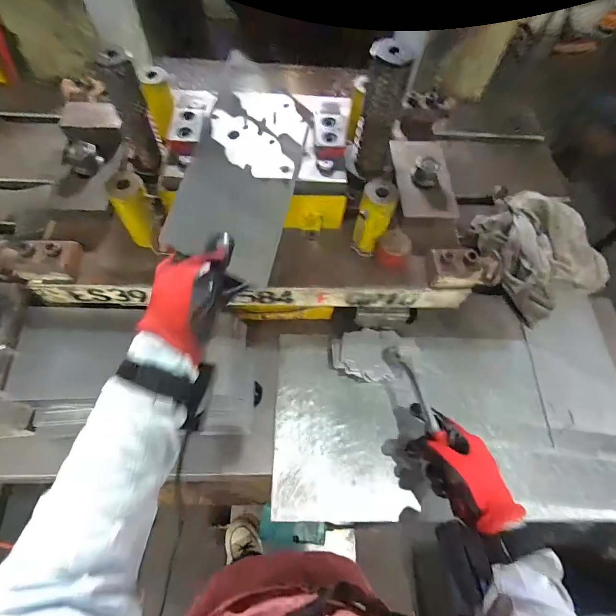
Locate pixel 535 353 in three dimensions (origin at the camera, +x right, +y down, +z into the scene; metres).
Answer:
(0.361, 0.073, 0.606)

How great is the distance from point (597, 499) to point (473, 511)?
265 millimetres

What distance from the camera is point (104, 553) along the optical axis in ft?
0.875

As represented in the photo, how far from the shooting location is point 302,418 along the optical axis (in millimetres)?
554

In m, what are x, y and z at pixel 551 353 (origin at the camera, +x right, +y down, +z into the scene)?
(0.383, 0.071, 0.599)

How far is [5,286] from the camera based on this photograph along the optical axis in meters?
0.480

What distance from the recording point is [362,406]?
560 mm

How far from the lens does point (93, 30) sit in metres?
0.769

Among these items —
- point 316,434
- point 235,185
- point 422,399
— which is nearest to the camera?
point 235,185

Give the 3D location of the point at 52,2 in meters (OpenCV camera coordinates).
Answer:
(-0.483, -0.577, 0.721)

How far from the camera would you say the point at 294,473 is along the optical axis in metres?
0.517

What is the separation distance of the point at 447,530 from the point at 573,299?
45.1cm

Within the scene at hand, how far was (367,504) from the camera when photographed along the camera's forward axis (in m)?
0.509

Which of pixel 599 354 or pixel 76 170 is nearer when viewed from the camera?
pixel 76 170

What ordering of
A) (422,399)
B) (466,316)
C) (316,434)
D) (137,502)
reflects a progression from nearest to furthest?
(137,502) → (422,399) → (316,434) → (466,316)

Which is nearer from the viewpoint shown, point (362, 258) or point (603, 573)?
point (362, 258)

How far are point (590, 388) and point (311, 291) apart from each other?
18.23 inches

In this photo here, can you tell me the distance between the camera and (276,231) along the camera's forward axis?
0.442 meters

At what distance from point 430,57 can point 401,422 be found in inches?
31.59

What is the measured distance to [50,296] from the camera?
49.8cm

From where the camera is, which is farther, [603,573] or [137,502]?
[603,573]

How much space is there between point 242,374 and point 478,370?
35.5 cm

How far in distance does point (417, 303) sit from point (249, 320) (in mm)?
246
